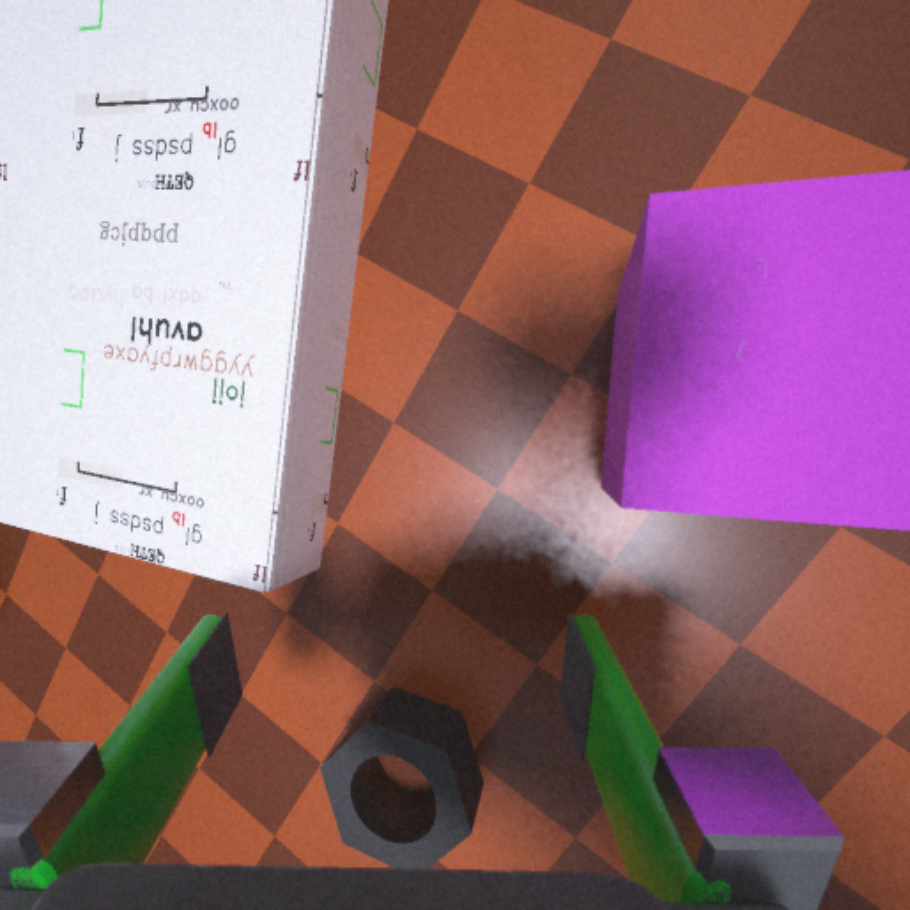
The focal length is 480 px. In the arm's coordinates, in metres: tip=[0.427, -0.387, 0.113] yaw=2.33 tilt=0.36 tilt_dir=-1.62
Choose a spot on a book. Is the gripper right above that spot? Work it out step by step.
Book: at (151, 269)
Where the gripper would land: (431, 615)
Gap right in the image ≈ -0.069 m
Gap up in the image ≈ 0.097 m
Image right, in the arm's axes = (cos(yaw), sin(yaw)) = (cos(2.33), sin(2.33)) = (-0.688, 0.725)
Image up, in the arm's axes = (-sin(yaw), cos(yaw)) = (-0.725, -0.688)
Move = gap right · image right + gap up · image up = -0.069 · (-0.688, 0.725) + 0.097 · (-0.725, -0.688) = (-0.023, -0.117) m
Target = tip + move = (0.427, -0.387) + (-0.023, -0.117) = (0.404, -0.504) m
Distance to move = √((-0.023)² + (-0.117)²) = 0.119 m
Lined up (within 0.02 m)? 0.119 ≥ 0.02, so no
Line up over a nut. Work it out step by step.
Nut: at (393, 808)
Where the gripper would land: (431, 615)
Gap right in the image ≈ -0.010 m
Gap up in the image ≈ -0.057 m
Image right, in the arm's axes = (cos(yaw), sin(yaw)) = (cos(2.33), sin(2.33)) = (-0.688, 0.725)
Image up, in the arm's axes = (-sin(yaw), cos(yaw)) = (-0.725, -0.688)
Move = gap right · image right + gap up · image up = -0.010 · (-0.688, 0.725) + (-0.057) · (-0.725, -0.688) = (0.048, 0.032) m
Target = tip + move = (0.427, -0.387) + (0.048, 0.032) = (0.475, -0.355) m
Distance to move = √(0.048² + 0.032²) = 0.058 m
Lined up already (within 0.02 m)? 0.058 ≥ 0.02, so no
